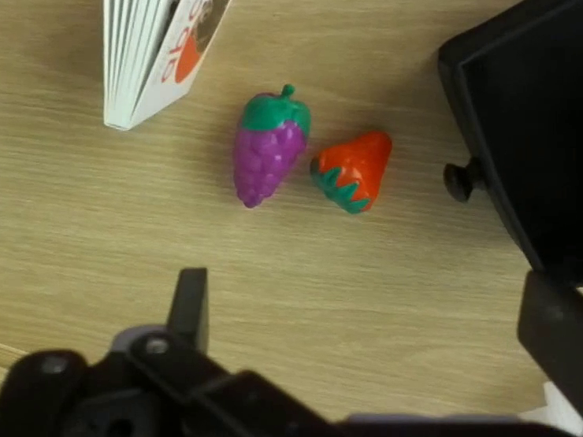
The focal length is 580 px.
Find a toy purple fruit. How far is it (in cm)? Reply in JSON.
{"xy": [272, 133], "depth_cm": 32.6}
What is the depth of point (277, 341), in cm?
43.6
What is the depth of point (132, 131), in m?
0.391
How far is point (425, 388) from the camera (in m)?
0.429
